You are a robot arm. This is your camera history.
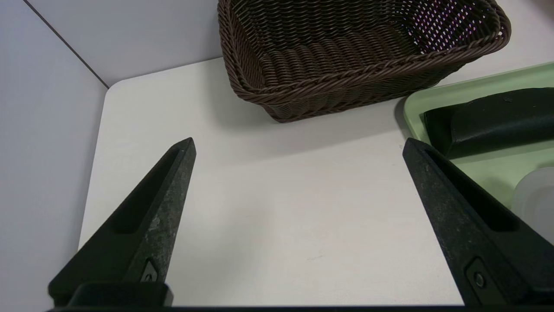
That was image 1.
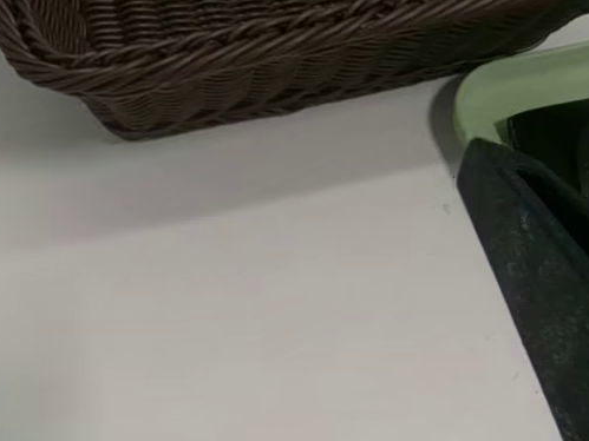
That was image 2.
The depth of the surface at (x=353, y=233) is 369 mm.
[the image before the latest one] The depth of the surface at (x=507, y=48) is 395 mm.
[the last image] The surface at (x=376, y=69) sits 377 mm from the camera.
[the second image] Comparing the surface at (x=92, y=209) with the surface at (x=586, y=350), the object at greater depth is the surface at (x=92, y=209).
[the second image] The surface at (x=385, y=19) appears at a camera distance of 302 mm.
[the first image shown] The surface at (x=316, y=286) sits 282 mm from the camera.
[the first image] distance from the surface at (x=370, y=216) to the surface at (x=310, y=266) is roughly 85 mm
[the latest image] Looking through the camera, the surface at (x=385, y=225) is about 372 mm away.
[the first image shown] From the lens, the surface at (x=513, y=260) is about 65 mm away.
